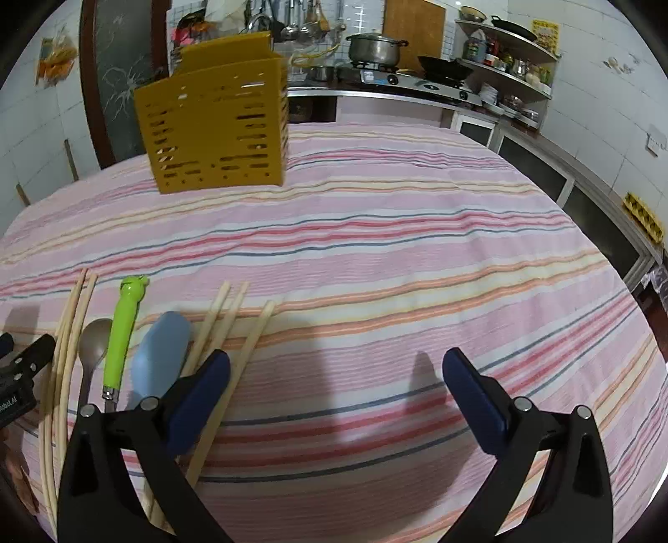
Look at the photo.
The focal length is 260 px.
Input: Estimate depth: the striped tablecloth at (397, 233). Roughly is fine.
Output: 8 inches
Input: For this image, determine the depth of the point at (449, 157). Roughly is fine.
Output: 13 inches
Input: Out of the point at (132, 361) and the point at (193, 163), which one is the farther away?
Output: the point at (193, 163)
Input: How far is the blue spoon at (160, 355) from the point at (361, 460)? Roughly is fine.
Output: 4 inches
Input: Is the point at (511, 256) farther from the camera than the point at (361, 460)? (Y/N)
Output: Y
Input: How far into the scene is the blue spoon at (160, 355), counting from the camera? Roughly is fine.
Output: 4 inches
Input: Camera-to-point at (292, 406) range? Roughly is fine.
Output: 4 inches
